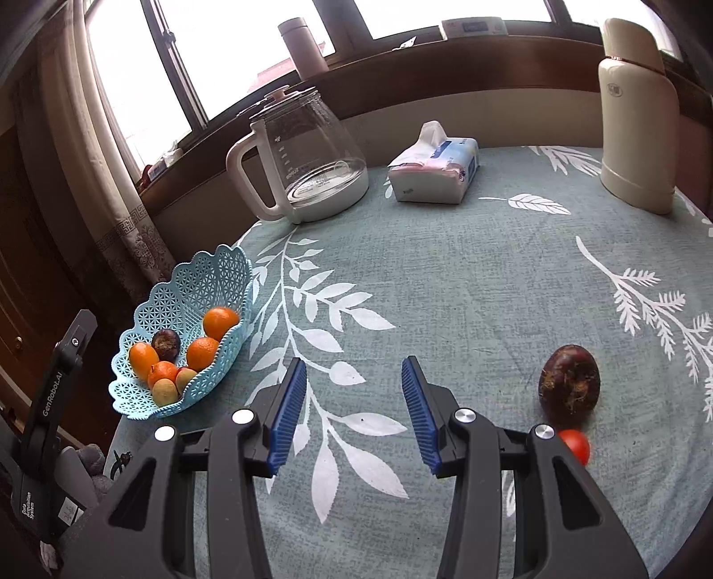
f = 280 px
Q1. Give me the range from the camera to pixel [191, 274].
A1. Approximately 30.7 cm.

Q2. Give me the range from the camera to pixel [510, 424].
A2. Approximately 12.4 cm.

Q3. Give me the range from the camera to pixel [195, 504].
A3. Approximately 13.4 cm.

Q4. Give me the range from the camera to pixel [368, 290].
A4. Approximately 24.2 cm.

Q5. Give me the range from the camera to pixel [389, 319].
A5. Approximately 21.3 cm.

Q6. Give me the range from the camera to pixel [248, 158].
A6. Approximately 58.8 cm.

